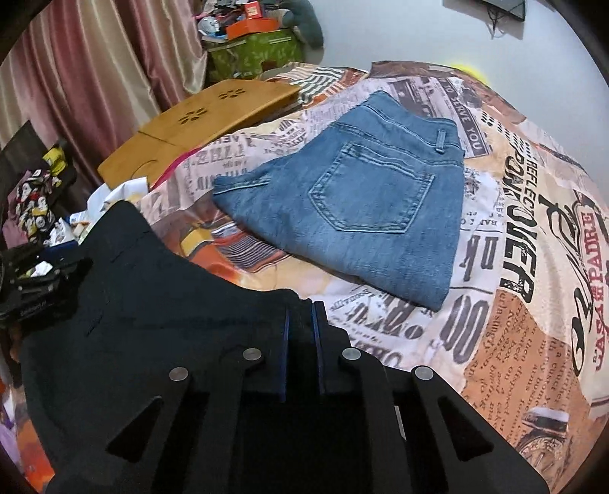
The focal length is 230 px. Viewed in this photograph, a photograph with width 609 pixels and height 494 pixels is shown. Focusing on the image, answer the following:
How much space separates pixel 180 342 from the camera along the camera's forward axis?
122mm

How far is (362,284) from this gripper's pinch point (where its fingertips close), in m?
0.073

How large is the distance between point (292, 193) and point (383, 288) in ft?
0.416

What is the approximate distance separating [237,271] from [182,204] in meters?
0.109

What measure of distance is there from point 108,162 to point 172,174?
16.91 inches

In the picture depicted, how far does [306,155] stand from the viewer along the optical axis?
0.842ft

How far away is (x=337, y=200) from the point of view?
225mm

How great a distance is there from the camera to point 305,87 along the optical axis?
601 millimetres

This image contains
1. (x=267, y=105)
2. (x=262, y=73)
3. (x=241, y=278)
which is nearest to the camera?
(x=241, y=278)

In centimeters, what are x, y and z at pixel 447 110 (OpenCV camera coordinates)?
(26.4, -25.1, 29.5)

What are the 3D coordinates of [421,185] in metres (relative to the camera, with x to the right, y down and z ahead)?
(0.131, -0.071, 0.217)

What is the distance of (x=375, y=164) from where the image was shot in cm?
25.0

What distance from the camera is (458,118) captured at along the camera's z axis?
0.283 meters

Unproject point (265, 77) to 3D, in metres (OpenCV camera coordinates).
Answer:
(-0.116, -0.629, 0.669)

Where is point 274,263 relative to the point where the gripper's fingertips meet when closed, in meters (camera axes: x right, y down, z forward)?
(-0.023, -0.026, 0.092)

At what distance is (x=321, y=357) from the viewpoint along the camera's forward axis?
0.076m

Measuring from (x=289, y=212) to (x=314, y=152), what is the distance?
0.317 feet

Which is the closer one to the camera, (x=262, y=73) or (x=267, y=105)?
(x=267, y=105)

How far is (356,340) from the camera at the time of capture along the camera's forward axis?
5.52 inches

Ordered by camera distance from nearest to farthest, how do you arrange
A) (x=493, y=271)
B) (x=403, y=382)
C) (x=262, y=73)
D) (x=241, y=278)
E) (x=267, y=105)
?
(x=403, y=382) → (x=493, y=271) → (x=241, y=278) → (x=267, y=105) → (x=262, y=73)

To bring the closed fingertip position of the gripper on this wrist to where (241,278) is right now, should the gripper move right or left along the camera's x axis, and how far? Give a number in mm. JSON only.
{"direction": "left", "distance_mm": 52}

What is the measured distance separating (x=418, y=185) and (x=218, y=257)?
0.710ft

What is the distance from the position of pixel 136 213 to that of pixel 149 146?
14.32 inches

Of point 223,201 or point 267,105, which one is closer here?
point 223,201

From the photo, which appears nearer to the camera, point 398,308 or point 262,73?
point 398,308

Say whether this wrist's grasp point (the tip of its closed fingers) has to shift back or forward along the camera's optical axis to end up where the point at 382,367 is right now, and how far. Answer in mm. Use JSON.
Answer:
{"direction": "back", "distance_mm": 62}

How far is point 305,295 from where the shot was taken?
0.618 ft
